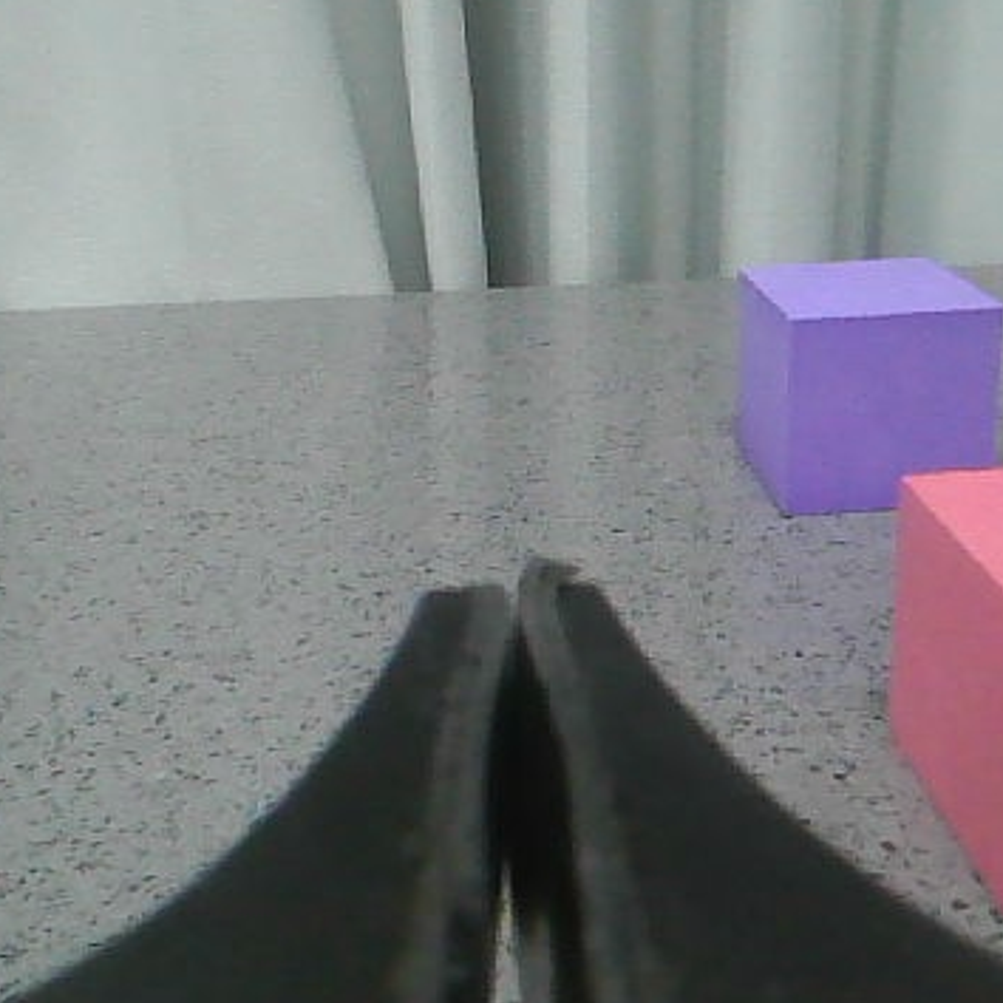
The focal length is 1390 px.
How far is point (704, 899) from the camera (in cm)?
6.9
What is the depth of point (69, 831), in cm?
27.6
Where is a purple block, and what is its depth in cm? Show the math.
Pixel: (874, 358)
Edge pixels: (740, 385), (998, 385)
Span in pixels = 998 − 740 = 258 px
True span ≈ 7.8 cm
Distance = focal length × true span / span in pixels = 1390 × 7.8 / 258 = 42.0 cm
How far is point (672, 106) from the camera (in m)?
0.665
